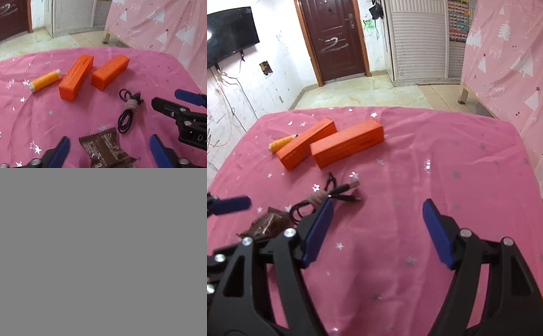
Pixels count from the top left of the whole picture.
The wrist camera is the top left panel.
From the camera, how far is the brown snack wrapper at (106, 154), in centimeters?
Close to 10.5 centimeters.
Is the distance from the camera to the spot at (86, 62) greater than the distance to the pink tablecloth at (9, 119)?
yes
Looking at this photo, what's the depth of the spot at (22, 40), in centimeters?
179.6 centimeters or so.
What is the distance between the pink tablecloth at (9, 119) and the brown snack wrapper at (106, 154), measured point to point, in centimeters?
Best guess: 14.4 centimeters.
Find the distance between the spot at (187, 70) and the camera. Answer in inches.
38.9 inches or so.
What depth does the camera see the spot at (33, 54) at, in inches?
I'd estimate 9.5 inches.
